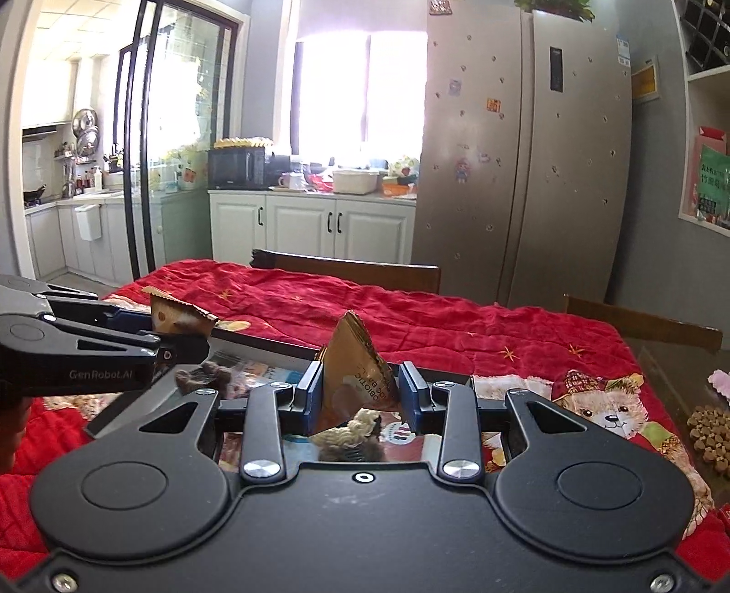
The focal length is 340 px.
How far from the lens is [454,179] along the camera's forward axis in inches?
50.15

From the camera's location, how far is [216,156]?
1.953 meters

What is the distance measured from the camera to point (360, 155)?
82.27 inches

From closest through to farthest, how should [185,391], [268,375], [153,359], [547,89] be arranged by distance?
[153,359], [185,391], [268,375], [547,89]

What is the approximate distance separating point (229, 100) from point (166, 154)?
2.195ft

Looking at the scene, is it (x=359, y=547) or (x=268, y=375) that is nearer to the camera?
(x=359, y=547)

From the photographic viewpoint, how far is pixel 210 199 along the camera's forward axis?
2.037m

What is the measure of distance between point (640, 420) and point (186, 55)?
2.692m

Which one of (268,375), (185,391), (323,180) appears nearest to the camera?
(185,391)

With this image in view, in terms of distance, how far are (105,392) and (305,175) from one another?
2045mm

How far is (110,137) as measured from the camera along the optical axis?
268.9 cm

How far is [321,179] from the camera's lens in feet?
6.569

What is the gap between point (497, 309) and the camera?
0.570 meters

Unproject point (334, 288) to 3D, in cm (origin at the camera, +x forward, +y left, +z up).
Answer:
(60.4, 5.0, -0.1)

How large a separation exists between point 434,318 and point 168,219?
202.1 cm

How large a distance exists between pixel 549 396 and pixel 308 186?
1.871 m

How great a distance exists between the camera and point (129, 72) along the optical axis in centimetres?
123.4

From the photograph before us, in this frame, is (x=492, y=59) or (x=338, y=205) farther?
(x=338, y=205)

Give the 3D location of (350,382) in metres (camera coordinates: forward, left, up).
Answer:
(0.132, 0.005, -0.038)

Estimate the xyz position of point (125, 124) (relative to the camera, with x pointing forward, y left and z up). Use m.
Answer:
(1.342, 1.278, 0.877)

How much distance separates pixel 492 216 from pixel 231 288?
3.509ft

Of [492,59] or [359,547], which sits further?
[492,59]

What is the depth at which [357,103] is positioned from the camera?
6.708 ft
